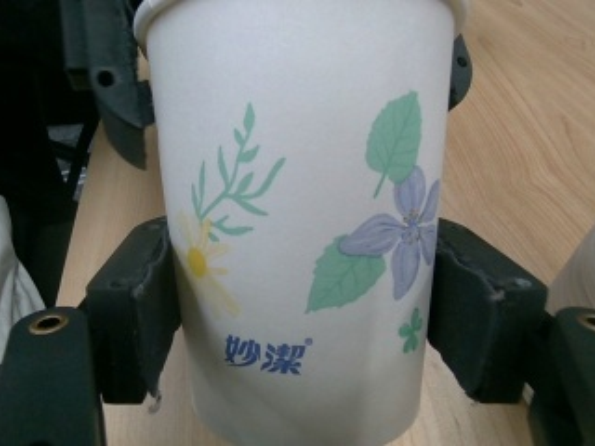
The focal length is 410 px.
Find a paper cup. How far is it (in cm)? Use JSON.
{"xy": [300, 84], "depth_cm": 6.1}
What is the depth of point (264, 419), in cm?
7.9
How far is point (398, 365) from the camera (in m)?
0.079
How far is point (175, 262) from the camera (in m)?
0.084
